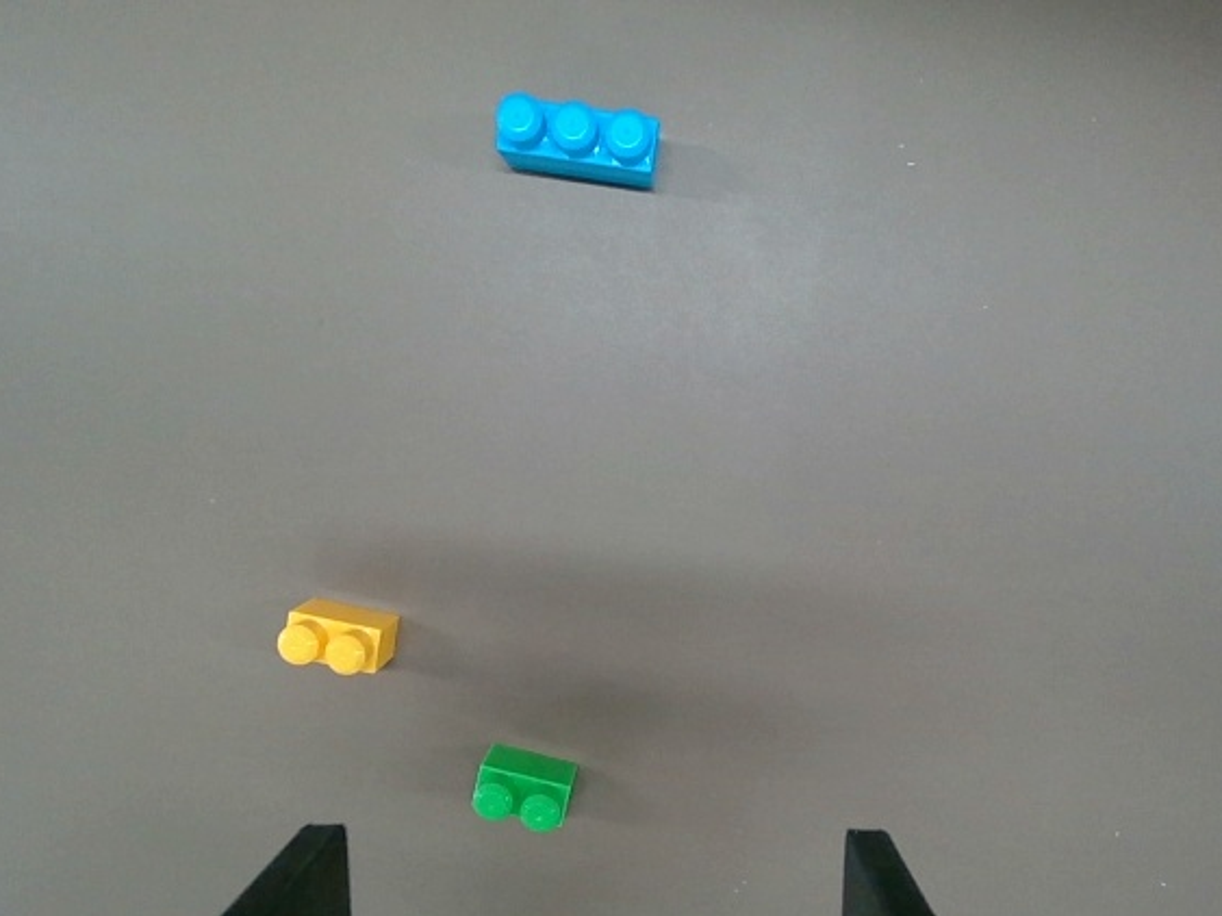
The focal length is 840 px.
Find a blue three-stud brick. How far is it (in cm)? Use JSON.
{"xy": [578, 144], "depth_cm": 49.0}
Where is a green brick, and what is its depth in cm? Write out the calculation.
Pixel: (528, 784)
Edges: (476, 777), (568, 799)
Apparent size = √((568 - 476)² + (799 - 777)²) = 95 px
Real size ≈ 6.4 cm
Distance from the camera = focal length × real size / apparent size = 840 × 6.4 / 95 = 56.6 cm
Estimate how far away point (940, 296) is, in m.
0.544
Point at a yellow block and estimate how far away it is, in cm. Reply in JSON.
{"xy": [346, 639], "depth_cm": 53.8}
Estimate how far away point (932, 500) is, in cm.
56.5
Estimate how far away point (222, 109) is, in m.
0.535
